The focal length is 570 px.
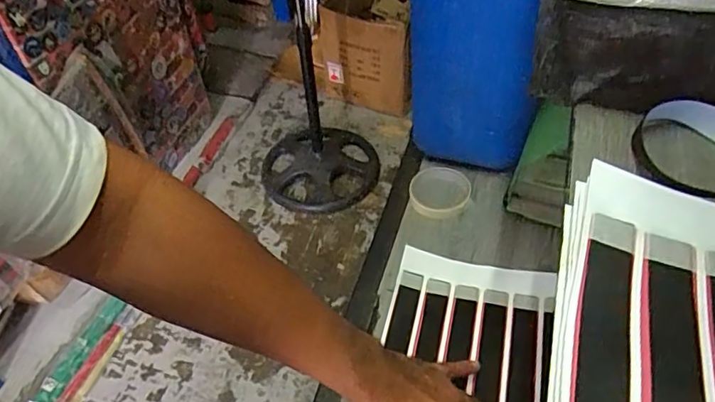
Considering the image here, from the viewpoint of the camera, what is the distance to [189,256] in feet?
1.24

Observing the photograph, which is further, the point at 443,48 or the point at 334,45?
the point at 334,45

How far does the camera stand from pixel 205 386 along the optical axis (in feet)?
4.85

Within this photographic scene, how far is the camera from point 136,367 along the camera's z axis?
1517mm

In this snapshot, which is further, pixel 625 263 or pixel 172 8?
pixel 172 8

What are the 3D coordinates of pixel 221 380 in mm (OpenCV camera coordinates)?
(-358, 472, 1486)

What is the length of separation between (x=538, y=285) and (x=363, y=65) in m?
1.59

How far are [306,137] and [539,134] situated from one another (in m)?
1.40

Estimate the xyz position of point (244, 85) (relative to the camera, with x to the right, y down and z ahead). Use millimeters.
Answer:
(-486, -498, 2438)

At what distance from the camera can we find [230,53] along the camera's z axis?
2458 millimetres

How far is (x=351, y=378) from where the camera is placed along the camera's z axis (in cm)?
46.1

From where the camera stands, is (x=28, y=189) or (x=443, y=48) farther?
(x=443, y=48)

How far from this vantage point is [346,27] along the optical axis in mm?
2102

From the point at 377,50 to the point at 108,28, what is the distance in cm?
90.5

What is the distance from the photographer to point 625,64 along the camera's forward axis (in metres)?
0.44

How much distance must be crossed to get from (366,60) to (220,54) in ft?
2.35

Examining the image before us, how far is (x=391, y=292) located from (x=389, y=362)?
21.5 centimetres

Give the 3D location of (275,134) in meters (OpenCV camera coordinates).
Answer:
(-0.312, -0.253, 2.149)

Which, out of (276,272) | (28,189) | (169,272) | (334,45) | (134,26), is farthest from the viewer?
(334,45)

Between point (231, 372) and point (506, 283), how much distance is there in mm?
1021

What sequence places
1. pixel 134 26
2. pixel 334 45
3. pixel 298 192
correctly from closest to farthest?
pixel 134 26, pixel 298 192, pixel 334 45

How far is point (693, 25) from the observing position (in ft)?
1.32

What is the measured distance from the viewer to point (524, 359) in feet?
2.14
